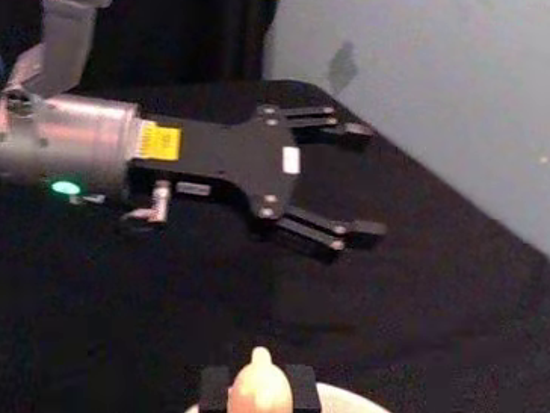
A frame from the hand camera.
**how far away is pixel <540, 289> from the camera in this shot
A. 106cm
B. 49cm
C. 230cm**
B

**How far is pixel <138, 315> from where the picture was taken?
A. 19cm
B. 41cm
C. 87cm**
B

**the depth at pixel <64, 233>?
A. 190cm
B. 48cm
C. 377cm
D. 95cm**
B

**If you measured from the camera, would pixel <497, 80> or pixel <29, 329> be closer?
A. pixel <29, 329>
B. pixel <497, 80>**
A

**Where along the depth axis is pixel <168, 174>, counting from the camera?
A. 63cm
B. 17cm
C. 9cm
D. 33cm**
D

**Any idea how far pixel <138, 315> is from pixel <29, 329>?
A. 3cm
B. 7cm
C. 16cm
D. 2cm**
B

